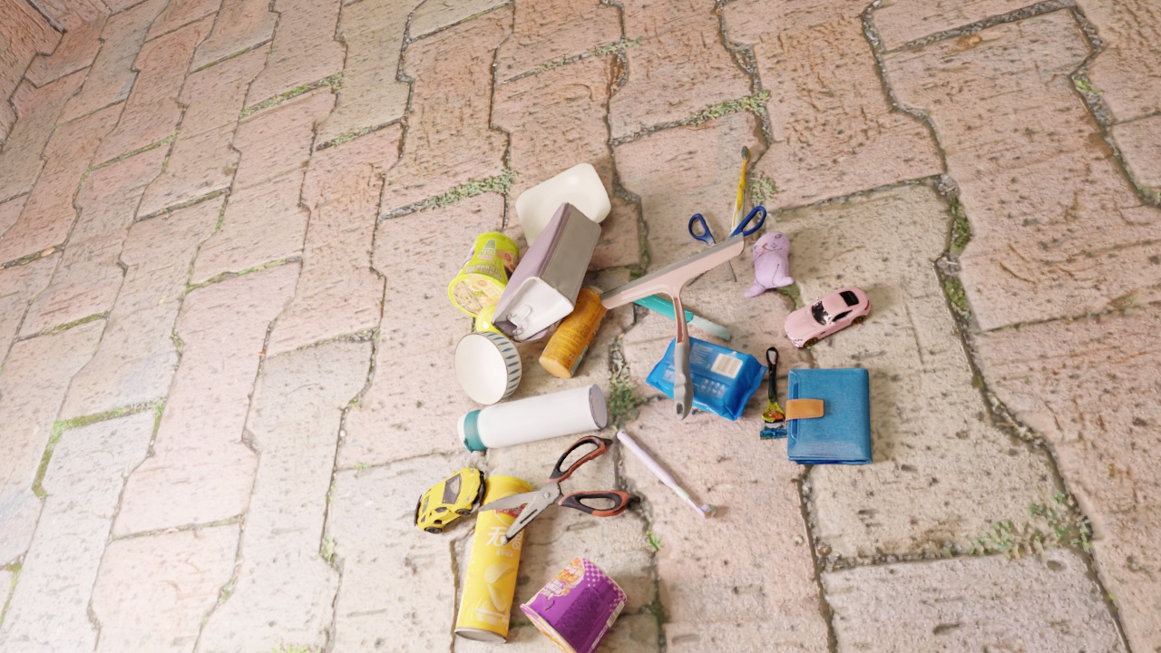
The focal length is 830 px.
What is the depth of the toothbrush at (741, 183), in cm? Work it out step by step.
Opposite edges: (746, 146), (735, 228)
Real size across the line of sight: about 13.6 cm
Size in the image = sqrt((746 - 735)^2 + (228 - 146)^2) = 83 px
Depth = focal length * real size / size in the image = 830 * 13.6 / 83 = 136.0 cm
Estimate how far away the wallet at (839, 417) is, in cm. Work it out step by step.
Opposite edges: (829, 369), (829, 463)
Real size across the line of sight: about 12.3 cm
Size in the image = 463 - 369 = 94 px
Depth = focal length * real size / size in the image = 830 * 12.3 / 94 = 108.6 cm
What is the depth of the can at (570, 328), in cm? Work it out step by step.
Opposite edges: (599, 290), (551, 374)
Real size across the line of sight: about 15.1 cm
Size in the image = sqrt((599 - 551)^2 + (374 - 290)^2) = 97 px
Depth = focal length * real size / size in the image = 830 * 15.1 / 97 = 129.2 cm
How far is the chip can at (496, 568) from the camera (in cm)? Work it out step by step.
Opposite edges: (509, 476), (479, 640)
Real size across the line of sight: about 22.8 cm
Size in the image = sqrt((509 - 479)^2 + (640 - 476)^2) = 167 px
Depth = focal length * real size / size in the image = 830 * 22.8 / 167 = 113.3 cm
